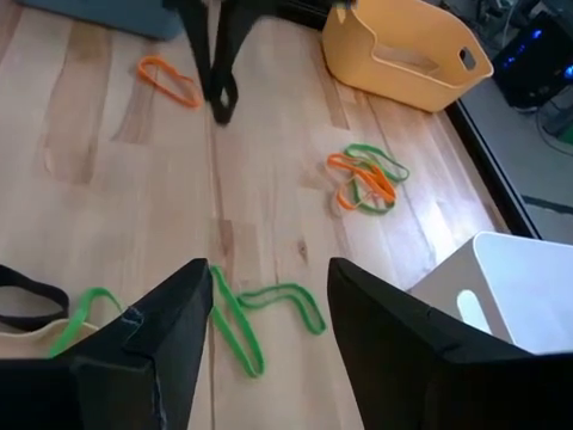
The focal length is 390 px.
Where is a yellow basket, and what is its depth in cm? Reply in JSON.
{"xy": [404, 53], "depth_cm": 56.8}
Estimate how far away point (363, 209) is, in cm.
37.6
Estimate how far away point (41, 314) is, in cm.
22.9
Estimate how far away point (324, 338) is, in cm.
28.5
